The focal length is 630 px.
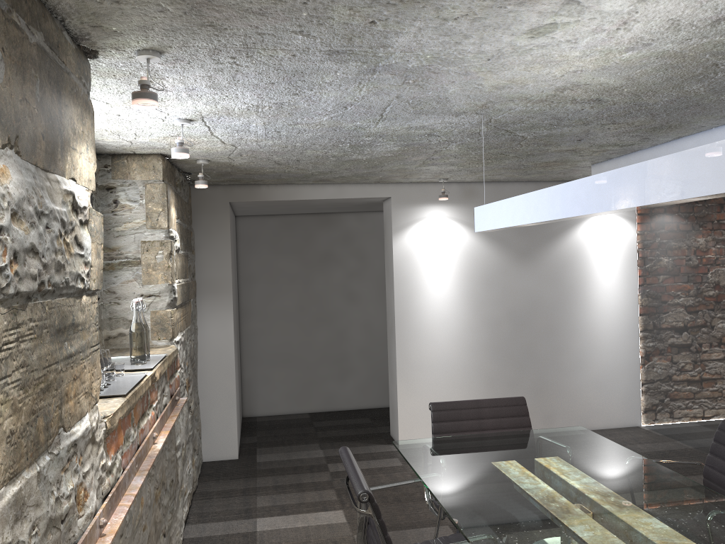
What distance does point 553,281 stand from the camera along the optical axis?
535 centimetres

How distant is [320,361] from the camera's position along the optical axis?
6.39 meters

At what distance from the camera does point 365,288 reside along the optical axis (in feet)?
21.2

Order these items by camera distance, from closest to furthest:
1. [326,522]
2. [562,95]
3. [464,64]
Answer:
[464,64] < [562,95] < [326,522]

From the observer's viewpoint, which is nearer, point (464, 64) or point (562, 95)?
point (464, 64)

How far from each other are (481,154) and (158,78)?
7.35 ft

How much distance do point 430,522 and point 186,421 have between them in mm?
1590

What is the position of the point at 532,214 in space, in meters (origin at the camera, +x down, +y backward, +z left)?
(-0.21, -2.26, -0.61)

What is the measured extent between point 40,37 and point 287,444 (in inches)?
170

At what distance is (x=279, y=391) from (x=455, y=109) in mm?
4284

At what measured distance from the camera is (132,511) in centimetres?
220

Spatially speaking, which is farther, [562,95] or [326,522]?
[326,522]

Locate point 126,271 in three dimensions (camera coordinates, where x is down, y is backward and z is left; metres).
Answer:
(0.00, -3.47, 1.30)

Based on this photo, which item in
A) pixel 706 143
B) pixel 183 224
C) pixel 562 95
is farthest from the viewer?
pixel 183 224

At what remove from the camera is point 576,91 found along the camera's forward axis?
247cm

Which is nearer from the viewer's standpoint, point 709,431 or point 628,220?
point 709,431

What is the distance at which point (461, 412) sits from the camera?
295 centimetres

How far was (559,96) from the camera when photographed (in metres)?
2.54

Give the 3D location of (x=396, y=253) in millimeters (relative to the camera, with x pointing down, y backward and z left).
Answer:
(-153, -5123, -280)

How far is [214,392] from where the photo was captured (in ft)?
16.0

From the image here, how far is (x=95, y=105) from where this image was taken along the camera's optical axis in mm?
2451

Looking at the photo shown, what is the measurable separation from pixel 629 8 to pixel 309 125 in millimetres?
1570

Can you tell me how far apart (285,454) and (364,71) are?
11.9ft
